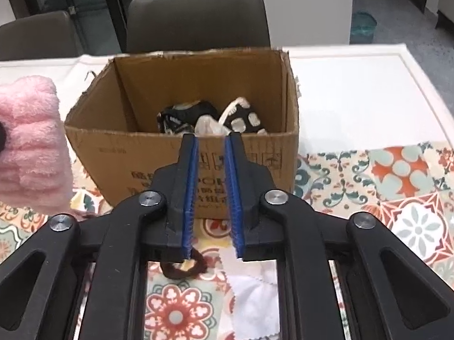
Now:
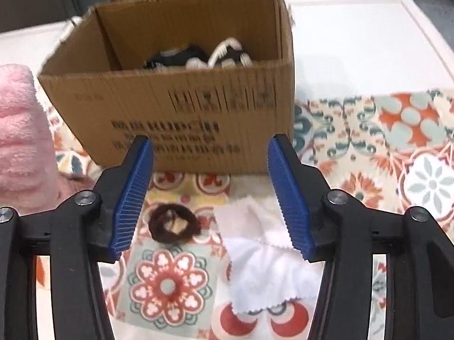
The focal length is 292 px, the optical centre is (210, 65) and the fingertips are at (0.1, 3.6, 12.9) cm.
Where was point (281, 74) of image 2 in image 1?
[287, 142]
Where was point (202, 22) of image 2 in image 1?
[214, 81]
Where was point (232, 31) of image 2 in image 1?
[241, 91]
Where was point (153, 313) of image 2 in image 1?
out of view
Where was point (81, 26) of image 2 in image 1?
[100, 76]
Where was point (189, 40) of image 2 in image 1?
[201, 96]
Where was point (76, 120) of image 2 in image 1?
[97, 169]
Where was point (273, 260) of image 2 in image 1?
[271, 296]
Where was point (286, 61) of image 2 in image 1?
[292, 131]
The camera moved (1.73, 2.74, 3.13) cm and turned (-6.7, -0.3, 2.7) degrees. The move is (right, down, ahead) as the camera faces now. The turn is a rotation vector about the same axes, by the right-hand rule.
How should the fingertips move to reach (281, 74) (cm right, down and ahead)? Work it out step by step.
Match in image 1: (287, 142)
Lens distortion: too large to triangulate
Depth by eye ≈ 20.0 cm
Right of the camera = (x - centre x) * depth / focal length = (281 - 210) * 20.0 / 292 = 4.9 cm
Down from the camera = (y - centre y) * depth / focal length = (74 - 65) * 20.0 / 292 = 0.6 cm
Offset = (right, down, depth) - fingertips = (4.9, 0.6, 20.0) - (0.1, 3.6, 12.9) = (4.8, -3.0, 7.1) cm
Would the fingertips close on that exact spot? no
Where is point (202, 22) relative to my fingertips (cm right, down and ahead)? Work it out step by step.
Match in image 1: (214, 81)
Lens distortion: small
Corrected for the turn = (214, 81) rotated by (6.7, 0.3, -2.7) degrees = (215, 47)
Parallax in y = 47 - 22 = 25 px
Pixels from centre = 47 - 65 = -18 px
Depth = (focal length * move down - pixels from centre * move ahead) / parallax = (292 * 2.74 - (-18) * 3.13) / 25 = (800.08 - (-56.34)) / 25 = 856.42 / 25 = 34.3 cm
Right of the camera = (x - centre x) * depth / focal length = (202 - 210) * 34.3 / 292 = -0.9 cm
Down from the camera = (y - centre y) * depth / focal length = (22 - 65) * 34.3 / 292 = -5.1 cm
Offset = (right, down, depth) - fingertips = (-0.9, -5.1, 34.3) - (0.1, 3.6, 12.9) = (-1.0, -8.7, 21.4) cm
Would the fingertips close on that exact spot? no
